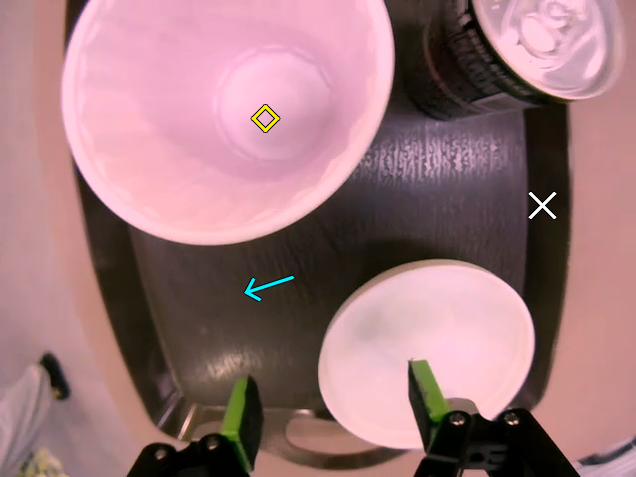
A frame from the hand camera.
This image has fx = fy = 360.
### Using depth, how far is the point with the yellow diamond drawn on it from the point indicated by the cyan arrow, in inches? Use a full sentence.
Measured point to point, the point with the yellow diamond drawn on it and the point indicated by the cyan arrow are 4.1 inches apart.

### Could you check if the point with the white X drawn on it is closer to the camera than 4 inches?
No

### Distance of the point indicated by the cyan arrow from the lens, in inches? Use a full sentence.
Seen from the camera, the point indicated by the cyan arrow lies at a depth of 8.6 inches.

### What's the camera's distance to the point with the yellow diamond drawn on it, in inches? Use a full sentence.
The camera depth at the point with the yellow diamond drawn on it is 7.5 inches.

